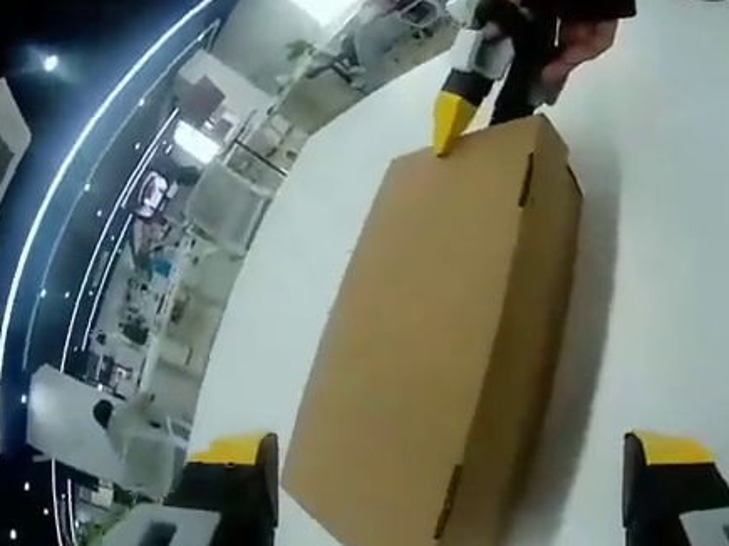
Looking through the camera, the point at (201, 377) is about 2.87 m away.
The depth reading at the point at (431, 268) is 0.22 m.
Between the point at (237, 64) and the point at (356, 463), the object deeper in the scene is the point at (237, 64).
